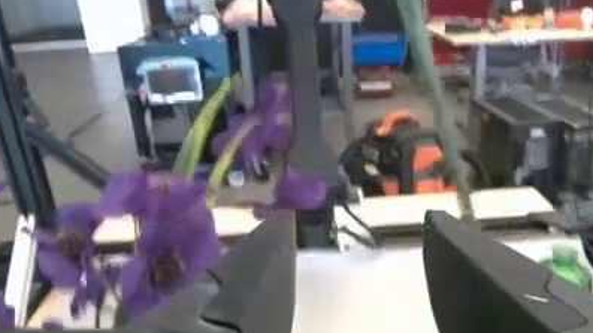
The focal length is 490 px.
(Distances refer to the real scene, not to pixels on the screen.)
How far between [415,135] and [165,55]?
1372 millimetres

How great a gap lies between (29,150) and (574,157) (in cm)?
212.9

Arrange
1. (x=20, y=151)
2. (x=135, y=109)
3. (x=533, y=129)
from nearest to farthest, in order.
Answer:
(x=20, y=151) < (x=533, y=129) < (x=135, y=109)

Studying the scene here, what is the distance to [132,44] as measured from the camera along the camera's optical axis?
8.104 feet

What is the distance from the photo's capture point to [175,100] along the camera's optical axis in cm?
255.2

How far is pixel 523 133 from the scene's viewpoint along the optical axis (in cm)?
207.3

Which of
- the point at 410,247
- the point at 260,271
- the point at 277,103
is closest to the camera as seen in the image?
the point at 260,271

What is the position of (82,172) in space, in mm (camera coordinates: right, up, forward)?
(-262, -7, 603)

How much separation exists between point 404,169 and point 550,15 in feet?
6.278

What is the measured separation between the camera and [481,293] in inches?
2.97

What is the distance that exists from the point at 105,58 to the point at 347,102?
123.58 inches

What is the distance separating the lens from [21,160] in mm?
599

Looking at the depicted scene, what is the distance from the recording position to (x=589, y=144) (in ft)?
6.702

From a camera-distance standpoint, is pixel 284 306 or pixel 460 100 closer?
pixel 284 306

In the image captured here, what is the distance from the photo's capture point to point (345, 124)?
9.992 feet

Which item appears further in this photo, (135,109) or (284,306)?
(135,109)

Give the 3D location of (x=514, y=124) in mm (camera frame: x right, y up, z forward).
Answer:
(963, 185, 2079)

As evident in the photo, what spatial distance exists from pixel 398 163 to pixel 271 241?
1795mm

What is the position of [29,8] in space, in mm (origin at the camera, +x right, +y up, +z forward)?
(-2639, 1569, 4776)

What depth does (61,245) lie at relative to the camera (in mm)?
155

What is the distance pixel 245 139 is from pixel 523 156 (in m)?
2.146

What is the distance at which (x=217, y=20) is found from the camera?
2511 millimetres

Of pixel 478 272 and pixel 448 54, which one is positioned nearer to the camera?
pixel 478 272
